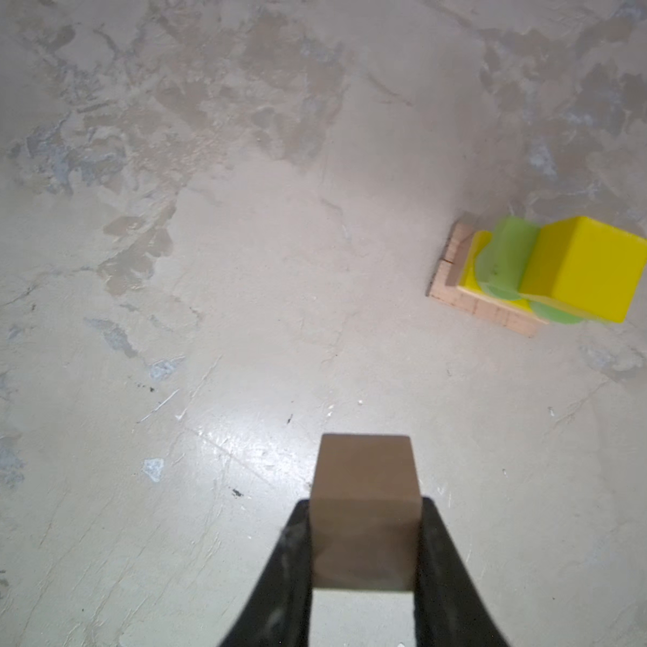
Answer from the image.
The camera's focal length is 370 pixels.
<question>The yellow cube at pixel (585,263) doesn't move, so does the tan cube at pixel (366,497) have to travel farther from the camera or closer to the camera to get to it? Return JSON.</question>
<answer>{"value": "farther"}</answer>
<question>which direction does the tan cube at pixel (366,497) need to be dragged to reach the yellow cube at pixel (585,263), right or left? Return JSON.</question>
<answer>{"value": "right"}</answer>
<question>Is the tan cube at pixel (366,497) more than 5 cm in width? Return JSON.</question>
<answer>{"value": false}</answer>
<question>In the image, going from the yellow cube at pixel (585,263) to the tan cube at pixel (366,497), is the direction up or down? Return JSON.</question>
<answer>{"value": "down"}</answer>
